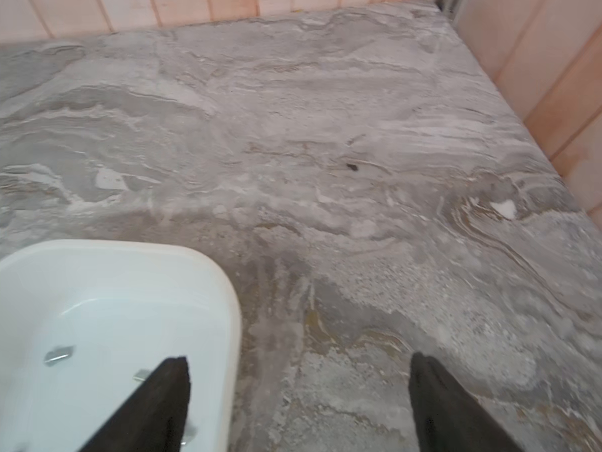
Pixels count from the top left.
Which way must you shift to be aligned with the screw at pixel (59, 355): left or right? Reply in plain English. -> In this image, the screw at pixel (59, 355) sits on the gripper's left.
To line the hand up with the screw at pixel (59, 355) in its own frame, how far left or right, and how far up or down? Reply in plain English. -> The in-plane displacement from the gripper axis to the screw at pixel (59, 355) amounts to 17.1cm to the left and 11.9cm down.
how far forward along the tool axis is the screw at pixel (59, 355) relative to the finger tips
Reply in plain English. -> The forward offset of the screw at pixel (59, 355) from the gripper's fingertips along the gripper's axis is 9.6cm.
